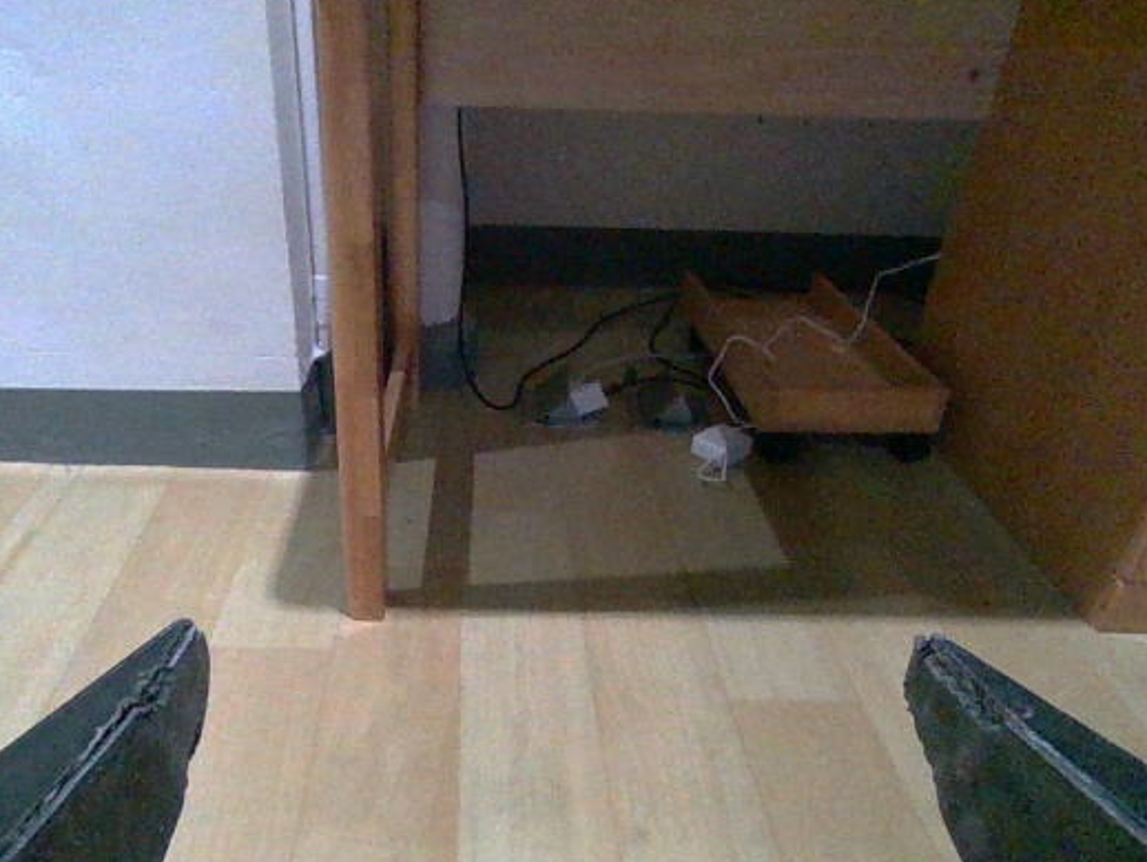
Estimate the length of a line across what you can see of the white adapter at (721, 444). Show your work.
True size ≈ 7.8 cm
Edges: (698, 473), (735, 428)
Size in pixels = √((735 − 698)² + (473 − 428)²) = 58 px
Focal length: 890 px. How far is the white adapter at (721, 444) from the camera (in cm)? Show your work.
Depth = focal length × true size / size in pixels = 890 × 7.8 / 58 = 119.7 cm
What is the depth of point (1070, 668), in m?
0.83
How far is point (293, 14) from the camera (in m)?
0.89
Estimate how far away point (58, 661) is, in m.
0.81
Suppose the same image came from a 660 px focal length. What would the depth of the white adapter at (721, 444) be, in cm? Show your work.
Depth = focal length × true size / size in pixels = 660 × 7.8 / 58 = 88.8 cm
